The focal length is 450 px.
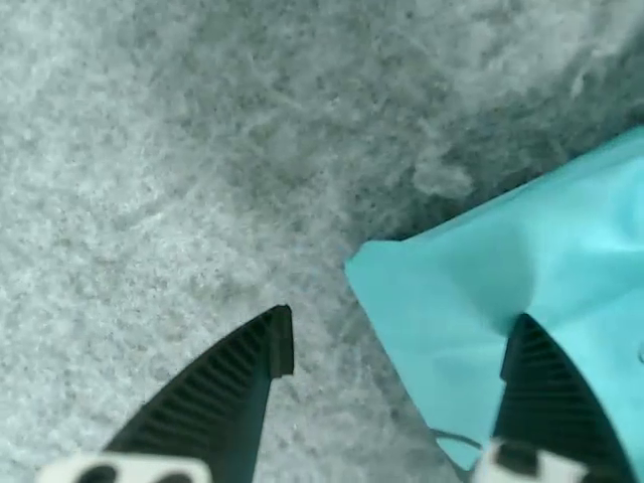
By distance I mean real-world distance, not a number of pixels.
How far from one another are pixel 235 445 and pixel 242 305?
75 millimetres

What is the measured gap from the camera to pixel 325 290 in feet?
0.513

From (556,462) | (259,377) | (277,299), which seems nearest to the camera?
(556,462)

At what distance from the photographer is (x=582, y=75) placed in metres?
0.130

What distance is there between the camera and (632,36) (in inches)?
4.94

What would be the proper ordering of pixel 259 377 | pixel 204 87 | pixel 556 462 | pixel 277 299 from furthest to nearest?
pixel 277 299 > pixel 204 87 > pixel 259 377 > pixel 556 462

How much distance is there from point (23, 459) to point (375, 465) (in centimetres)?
14.5

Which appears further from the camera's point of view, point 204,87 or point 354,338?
point 354,338

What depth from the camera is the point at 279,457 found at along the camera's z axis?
0.186m

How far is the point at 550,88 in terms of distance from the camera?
0.131 meters

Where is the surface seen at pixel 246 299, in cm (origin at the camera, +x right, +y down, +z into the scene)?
(-2.6, 2.0, 15.7)

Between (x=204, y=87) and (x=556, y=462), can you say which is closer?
(x=556, y=462)

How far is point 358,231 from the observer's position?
0.148 metres

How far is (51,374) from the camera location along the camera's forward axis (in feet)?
0.554

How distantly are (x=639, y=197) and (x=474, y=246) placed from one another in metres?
0.040

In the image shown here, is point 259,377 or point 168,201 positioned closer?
point 259,377

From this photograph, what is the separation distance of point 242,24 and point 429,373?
0.114 meters

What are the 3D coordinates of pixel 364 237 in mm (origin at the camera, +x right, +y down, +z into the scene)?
(15, -2, 148)

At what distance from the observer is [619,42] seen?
0.414ft

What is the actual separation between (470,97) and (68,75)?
114 millimetres

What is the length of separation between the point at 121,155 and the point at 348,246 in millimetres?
75

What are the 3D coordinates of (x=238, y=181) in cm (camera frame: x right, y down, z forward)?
(-2.5, -1.9, 14.1)

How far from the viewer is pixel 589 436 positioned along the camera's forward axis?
81mm
